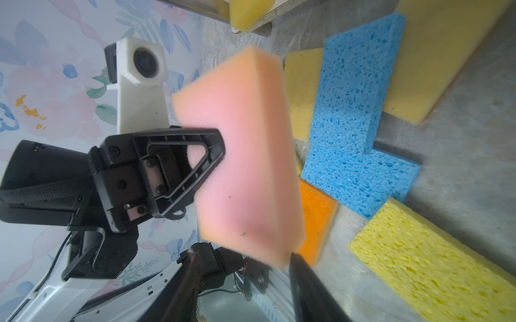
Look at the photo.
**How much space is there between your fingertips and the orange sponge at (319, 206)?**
I'd put it at 19.2 centimeters.

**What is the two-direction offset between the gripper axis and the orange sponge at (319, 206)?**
You'd move 10.9 centimeters to the right and 8.0 centimeters down.

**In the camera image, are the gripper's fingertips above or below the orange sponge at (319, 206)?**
In the camera image, the gripper's fingertips are below the orange sponge at (319, 206).

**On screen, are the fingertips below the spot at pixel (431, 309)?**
No.

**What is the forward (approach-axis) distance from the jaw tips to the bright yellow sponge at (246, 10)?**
23.9 centimeters or so.

